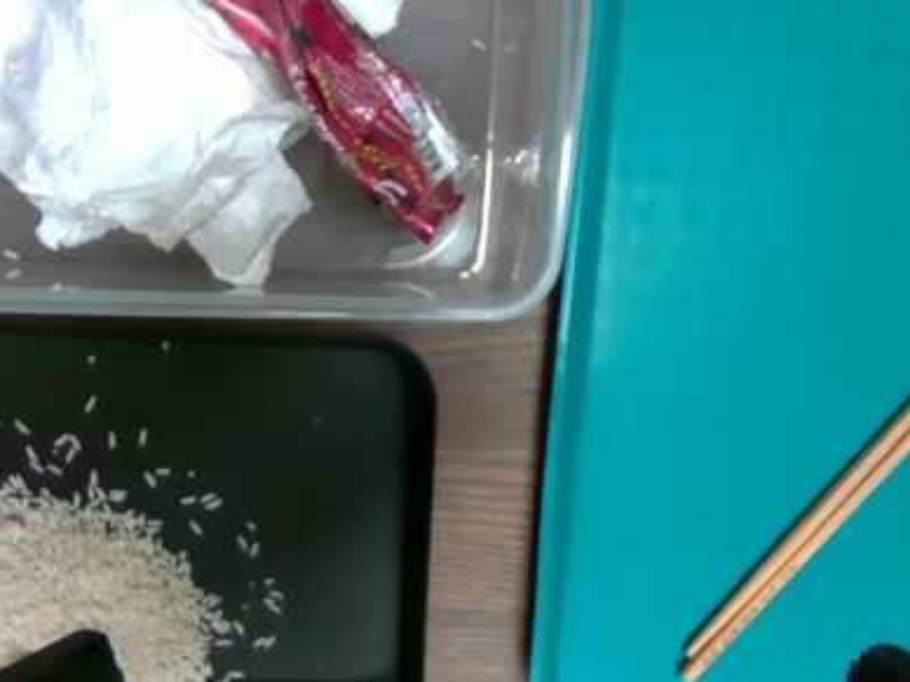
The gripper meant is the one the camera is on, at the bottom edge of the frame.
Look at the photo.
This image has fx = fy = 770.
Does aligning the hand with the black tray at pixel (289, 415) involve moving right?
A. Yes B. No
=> B
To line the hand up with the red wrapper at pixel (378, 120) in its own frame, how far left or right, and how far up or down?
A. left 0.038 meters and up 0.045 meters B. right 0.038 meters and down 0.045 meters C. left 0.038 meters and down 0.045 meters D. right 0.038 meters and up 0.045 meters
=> A
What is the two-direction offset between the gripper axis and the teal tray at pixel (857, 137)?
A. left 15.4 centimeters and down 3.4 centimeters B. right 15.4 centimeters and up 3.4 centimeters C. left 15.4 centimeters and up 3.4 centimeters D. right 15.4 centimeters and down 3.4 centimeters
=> B
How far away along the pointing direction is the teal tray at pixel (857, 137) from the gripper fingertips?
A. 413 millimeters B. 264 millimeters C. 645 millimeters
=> B
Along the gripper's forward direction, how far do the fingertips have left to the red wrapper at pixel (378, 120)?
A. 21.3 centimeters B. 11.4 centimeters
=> A
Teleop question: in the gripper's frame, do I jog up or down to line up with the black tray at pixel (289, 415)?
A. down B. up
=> A
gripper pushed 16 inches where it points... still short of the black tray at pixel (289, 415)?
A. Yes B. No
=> B
